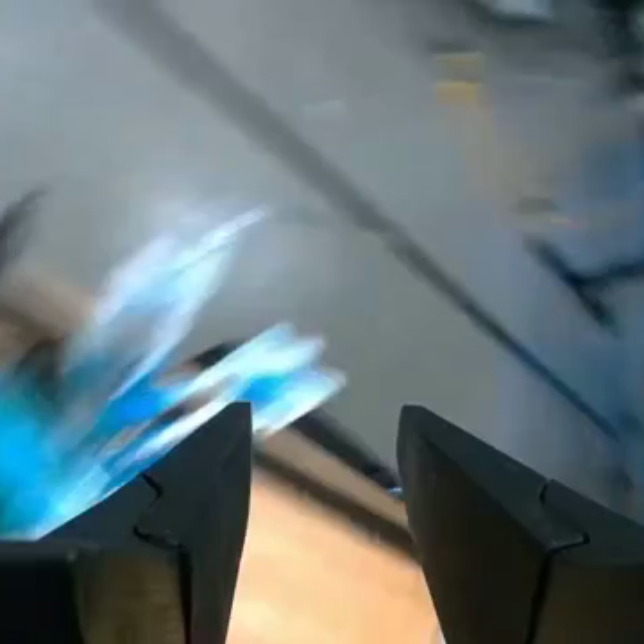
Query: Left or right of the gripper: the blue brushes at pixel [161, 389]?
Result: It's left for the blue brushes at pixel [161, 389].
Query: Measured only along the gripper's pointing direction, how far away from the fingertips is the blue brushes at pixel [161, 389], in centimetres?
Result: I'd say 12.6cm.
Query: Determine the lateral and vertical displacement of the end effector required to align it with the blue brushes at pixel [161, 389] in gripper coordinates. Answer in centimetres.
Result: It's 5.7cm to the left and 5.3cm down.
